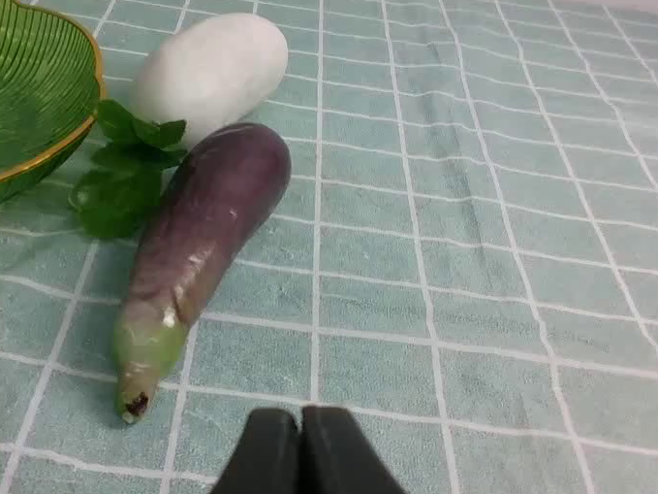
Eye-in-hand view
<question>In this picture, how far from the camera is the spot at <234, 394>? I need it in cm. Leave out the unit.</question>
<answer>31.4</answer>
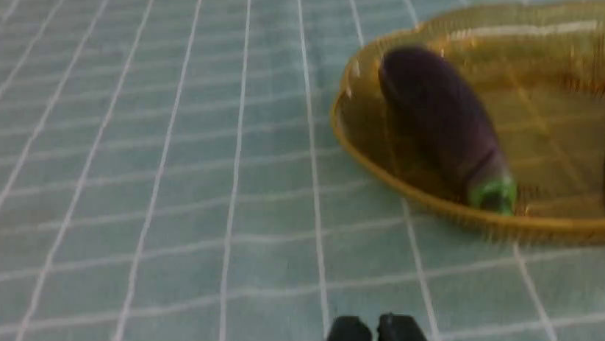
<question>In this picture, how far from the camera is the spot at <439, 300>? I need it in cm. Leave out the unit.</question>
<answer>29.6</answer>
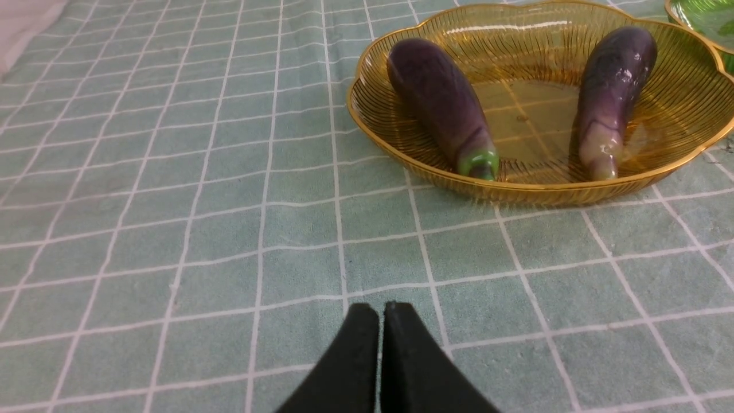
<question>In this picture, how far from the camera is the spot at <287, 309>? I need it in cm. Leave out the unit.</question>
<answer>27.4</answer>
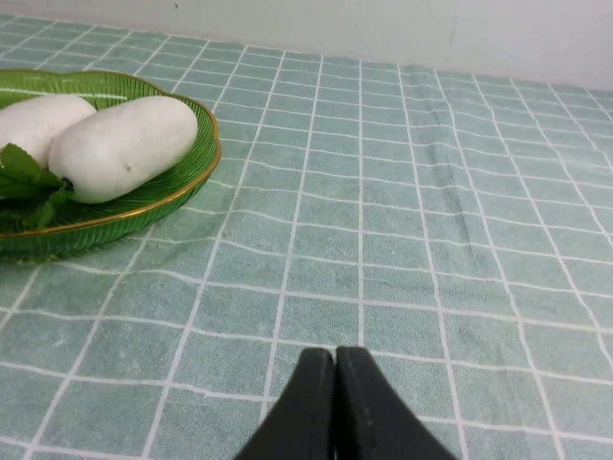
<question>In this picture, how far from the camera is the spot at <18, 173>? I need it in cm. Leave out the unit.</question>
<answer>35.7</answer>
